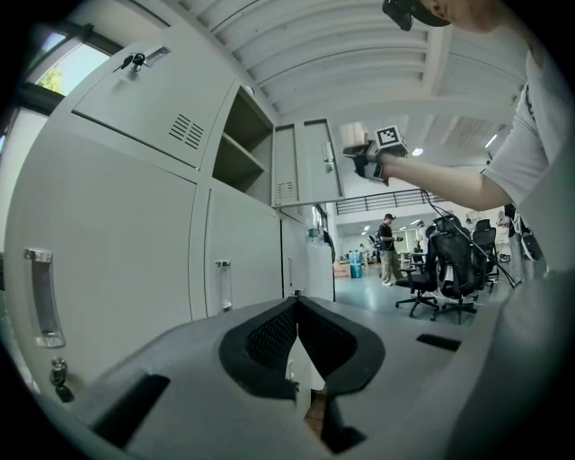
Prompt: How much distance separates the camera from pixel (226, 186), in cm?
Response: 29.2 cm

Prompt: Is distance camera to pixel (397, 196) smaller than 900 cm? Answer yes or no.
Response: yes

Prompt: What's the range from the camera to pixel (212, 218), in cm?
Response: 25.1 cm

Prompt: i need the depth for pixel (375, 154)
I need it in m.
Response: 0.300 m

